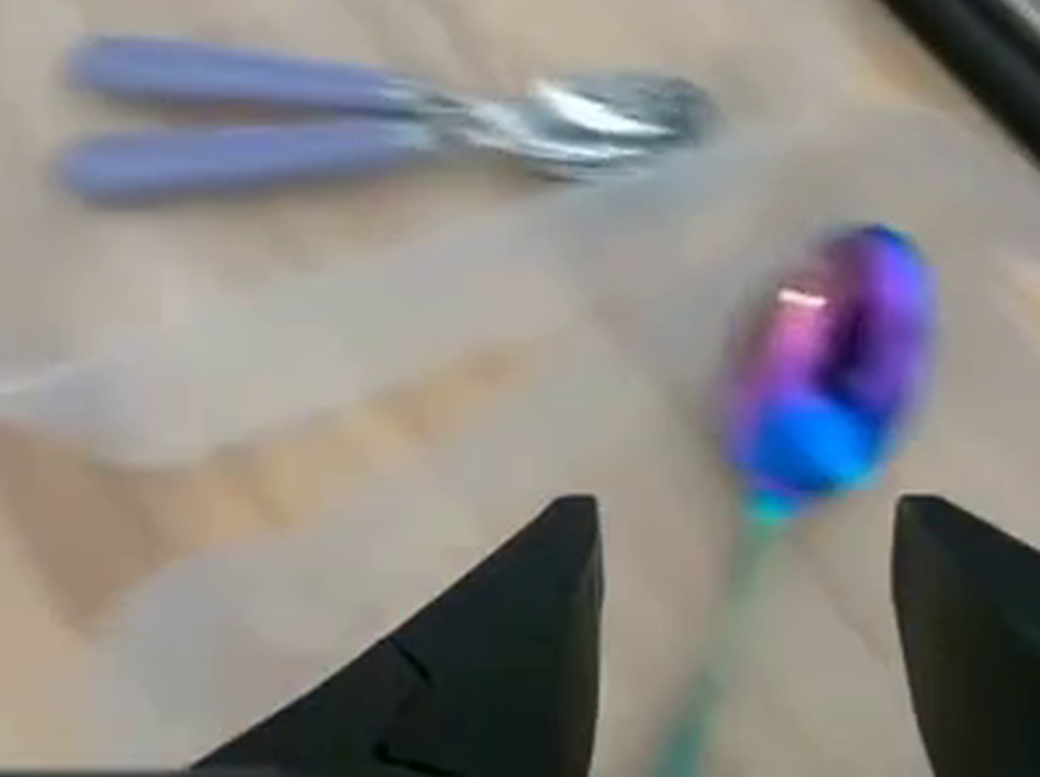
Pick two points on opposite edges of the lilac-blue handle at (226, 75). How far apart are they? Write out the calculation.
Actual span ~ 9.3 cm
Endpoints: (71, 60), (416, 95)
Span in the image = sqrt((416 - 71)**2 + (95 - 60)**2) = 347 px
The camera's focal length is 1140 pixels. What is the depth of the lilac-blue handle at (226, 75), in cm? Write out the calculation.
Distance from the camera = focal length * actual span / span in the image = 1140 * 9.3 / 347 = 30.6 cm
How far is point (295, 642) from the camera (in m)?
0.254
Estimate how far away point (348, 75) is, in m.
0.296
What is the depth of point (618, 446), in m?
0.279
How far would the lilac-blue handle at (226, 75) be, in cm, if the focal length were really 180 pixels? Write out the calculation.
Distance from the camera = focal length * actual span / span in the image = 180 * 9.3 / 347 = 4.8 cm
